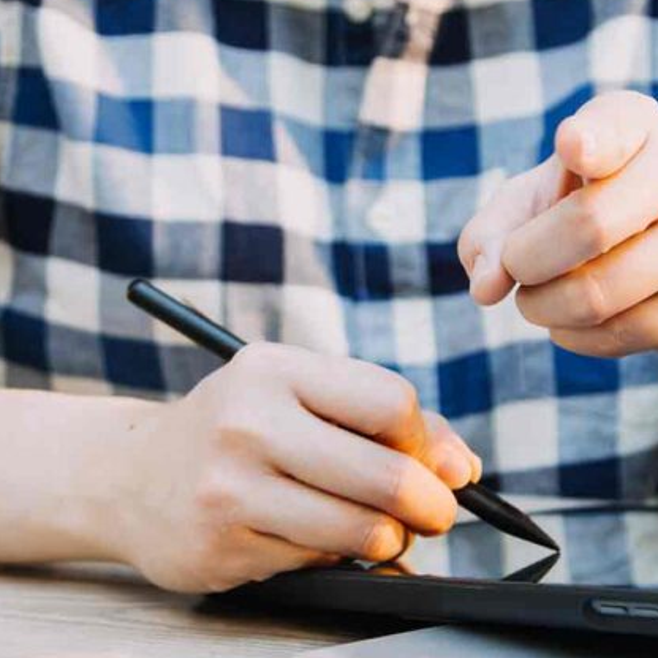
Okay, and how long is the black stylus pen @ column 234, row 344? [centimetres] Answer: around 15.5 centimetres
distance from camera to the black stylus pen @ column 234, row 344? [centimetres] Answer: 84.9 centimetres or so.
